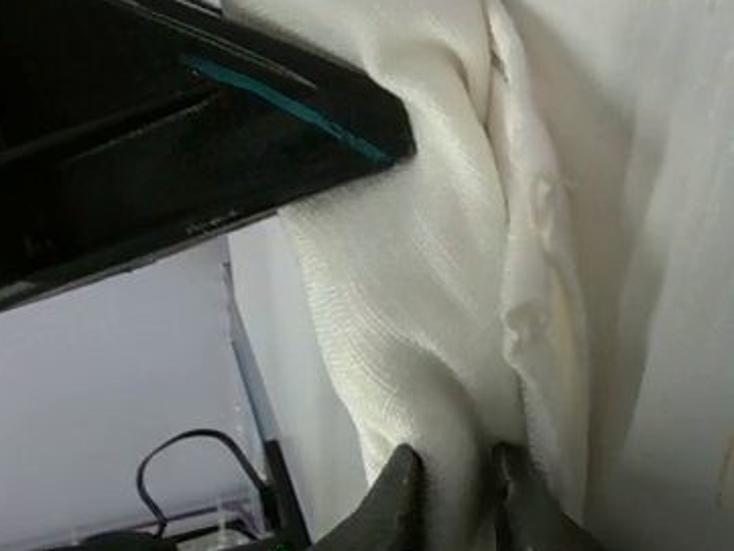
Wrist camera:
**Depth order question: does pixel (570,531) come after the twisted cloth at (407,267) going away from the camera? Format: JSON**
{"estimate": false}

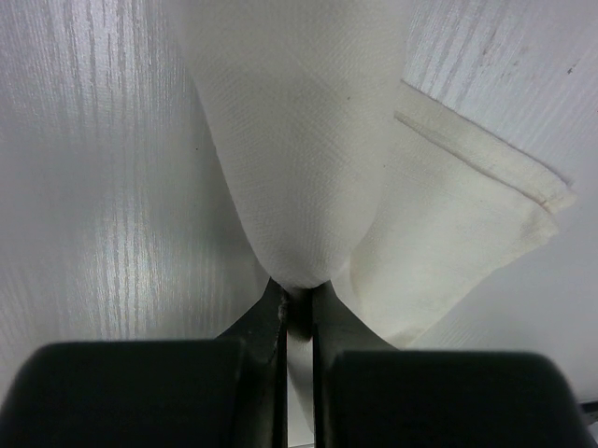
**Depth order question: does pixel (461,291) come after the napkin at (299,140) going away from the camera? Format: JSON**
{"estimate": true}

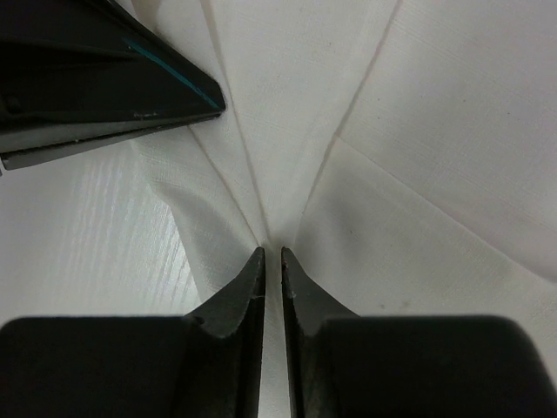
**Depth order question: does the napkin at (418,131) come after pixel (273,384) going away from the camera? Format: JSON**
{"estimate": false}

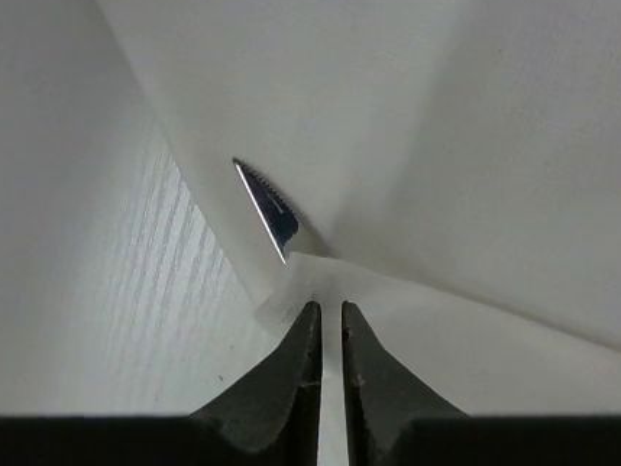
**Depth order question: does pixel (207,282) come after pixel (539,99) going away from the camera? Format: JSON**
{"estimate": true}

